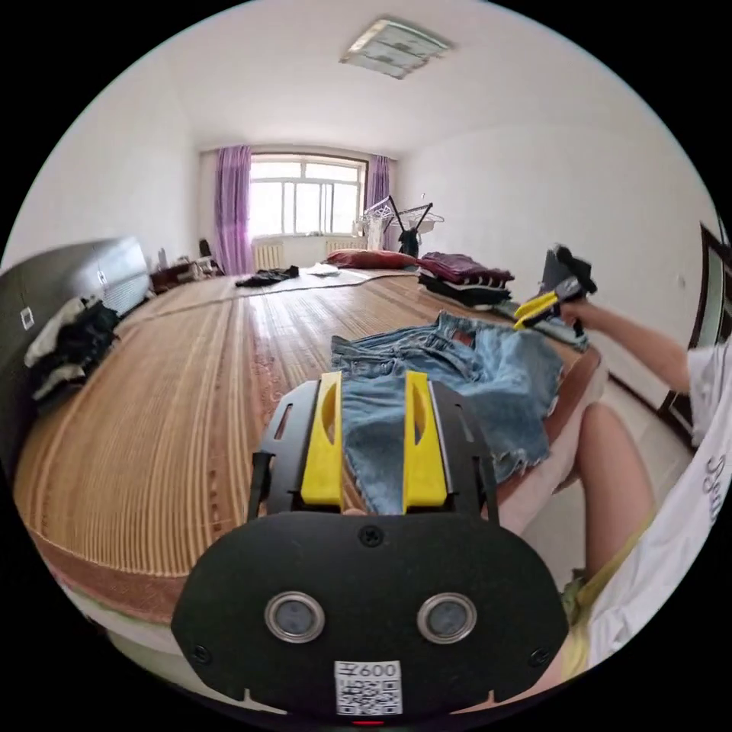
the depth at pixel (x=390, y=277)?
About 1.35m
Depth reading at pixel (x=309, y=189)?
About 3.87m
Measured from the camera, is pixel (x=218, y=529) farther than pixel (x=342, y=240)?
No
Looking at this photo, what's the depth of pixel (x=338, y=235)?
About 4.54m
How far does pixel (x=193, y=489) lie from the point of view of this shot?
About 0.23m
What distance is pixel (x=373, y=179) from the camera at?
About 4.01m
